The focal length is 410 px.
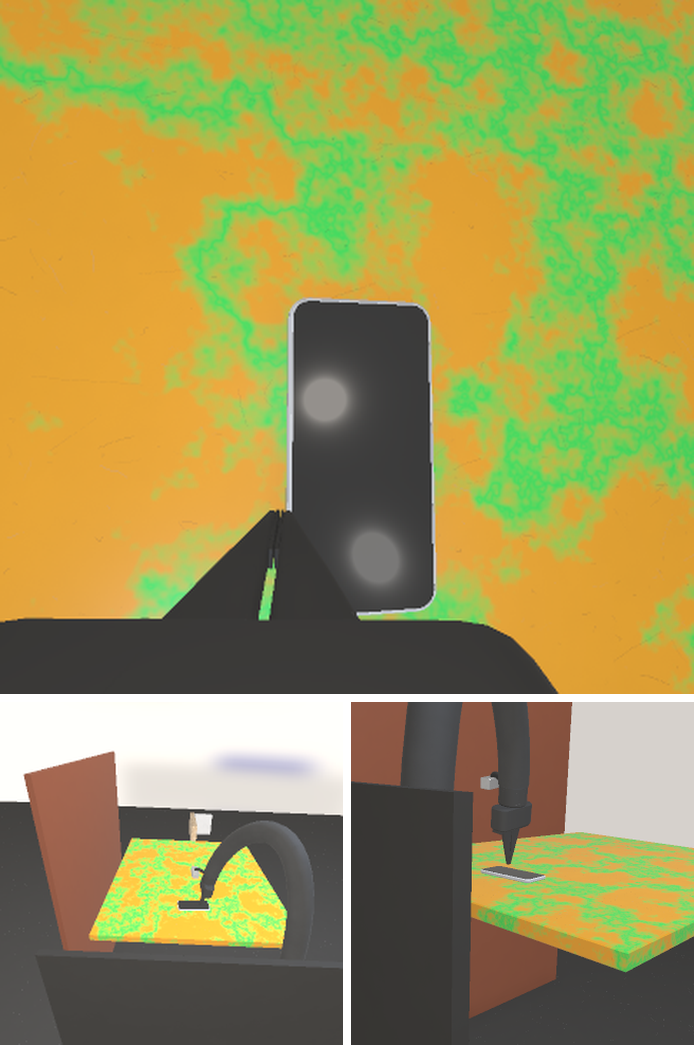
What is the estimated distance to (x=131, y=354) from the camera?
0.18 m

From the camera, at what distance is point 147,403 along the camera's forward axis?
179 mm

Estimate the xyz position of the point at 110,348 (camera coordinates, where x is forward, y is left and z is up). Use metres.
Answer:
(0.179, 0.107, -0.002)

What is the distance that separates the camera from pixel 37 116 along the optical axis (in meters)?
0.19

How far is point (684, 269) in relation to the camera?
0.856ft

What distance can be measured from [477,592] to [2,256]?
0.27m

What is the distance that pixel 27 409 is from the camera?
167 mm

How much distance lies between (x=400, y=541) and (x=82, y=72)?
10.51 inches

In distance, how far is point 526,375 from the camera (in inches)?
8.91

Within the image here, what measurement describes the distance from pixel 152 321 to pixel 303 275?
2.94 inches

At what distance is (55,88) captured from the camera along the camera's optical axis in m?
0.19

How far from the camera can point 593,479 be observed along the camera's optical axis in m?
0.23

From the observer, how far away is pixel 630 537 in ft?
0.74

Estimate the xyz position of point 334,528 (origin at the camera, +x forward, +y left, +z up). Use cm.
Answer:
(18.1, 0.6, -8.4)

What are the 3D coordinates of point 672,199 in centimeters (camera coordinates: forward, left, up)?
(26.7, -18.9, 8.3)
